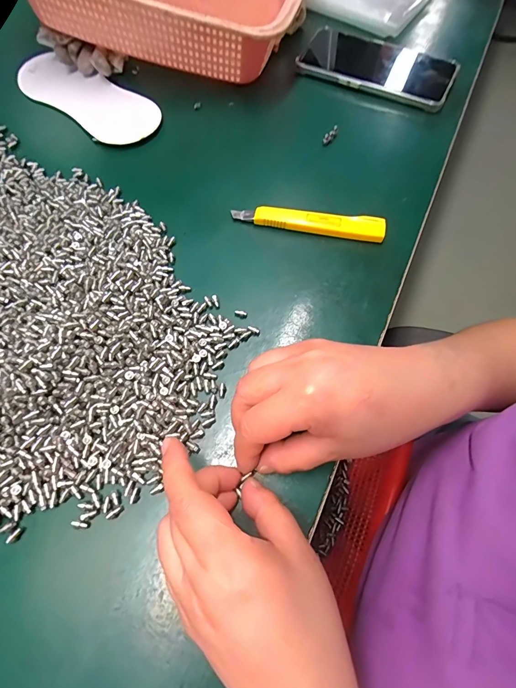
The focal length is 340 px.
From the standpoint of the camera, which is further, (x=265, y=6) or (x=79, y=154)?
(x=265, y=6)

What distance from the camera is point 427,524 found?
0.217 meters

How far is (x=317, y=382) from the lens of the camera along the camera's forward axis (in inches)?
7.13

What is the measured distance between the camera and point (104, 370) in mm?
243

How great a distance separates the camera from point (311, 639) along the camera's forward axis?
151 millimetres

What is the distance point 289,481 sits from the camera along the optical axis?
229mm

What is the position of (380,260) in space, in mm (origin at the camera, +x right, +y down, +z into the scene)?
(107, -73, 300)

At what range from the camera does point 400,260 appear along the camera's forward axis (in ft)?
0.984

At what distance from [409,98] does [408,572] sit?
43.6 centimetres

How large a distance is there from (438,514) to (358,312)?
0.491 feet

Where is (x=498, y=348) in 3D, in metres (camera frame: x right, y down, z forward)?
(0.179, 0.004, 0.255)

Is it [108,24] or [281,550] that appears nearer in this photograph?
[281,550]

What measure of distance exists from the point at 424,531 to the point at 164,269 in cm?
27.0

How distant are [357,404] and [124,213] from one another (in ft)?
0.873

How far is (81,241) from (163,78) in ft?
0.805

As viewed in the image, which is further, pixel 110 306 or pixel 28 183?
pixel 28 183

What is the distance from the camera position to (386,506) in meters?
0.317

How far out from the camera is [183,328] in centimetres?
26.9

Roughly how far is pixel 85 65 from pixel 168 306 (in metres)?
0.332

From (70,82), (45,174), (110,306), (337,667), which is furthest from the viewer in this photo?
(70,82)

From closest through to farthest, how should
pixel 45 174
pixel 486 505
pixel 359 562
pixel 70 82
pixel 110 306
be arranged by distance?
pixel 486 505 < pixel 110 306 < pixel 359 562 < pixel 45 174 < pixel 70 82

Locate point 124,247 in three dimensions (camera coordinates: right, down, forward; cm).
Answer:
(-11.4, -8.3, 29.3)

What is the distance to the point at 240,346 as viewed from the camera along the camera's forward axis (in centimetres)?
26.8
